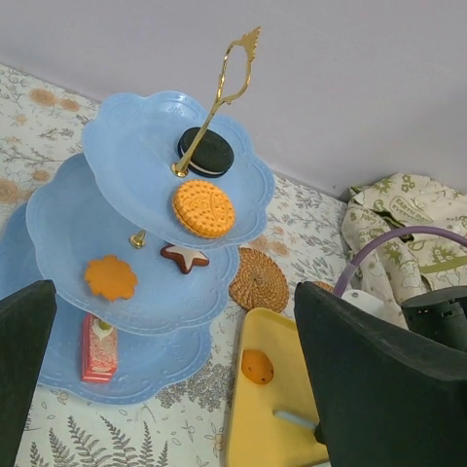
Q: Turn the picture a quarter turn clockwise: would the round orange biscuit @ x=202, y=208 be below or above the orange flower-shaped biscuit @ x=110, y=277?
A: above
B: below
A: B
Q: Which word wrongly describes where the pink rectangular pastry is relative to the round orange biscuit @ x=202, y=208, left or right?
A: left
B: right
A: B
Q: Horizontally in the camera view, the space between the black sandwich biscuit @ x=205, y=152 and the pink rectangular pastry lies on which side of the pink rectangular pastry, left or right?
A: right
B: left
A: A
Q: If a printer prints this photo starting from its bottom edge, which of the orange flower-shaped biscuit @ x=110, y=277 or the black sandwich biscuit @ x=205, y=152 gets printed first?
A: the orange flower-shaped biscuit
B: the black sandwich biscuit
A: A
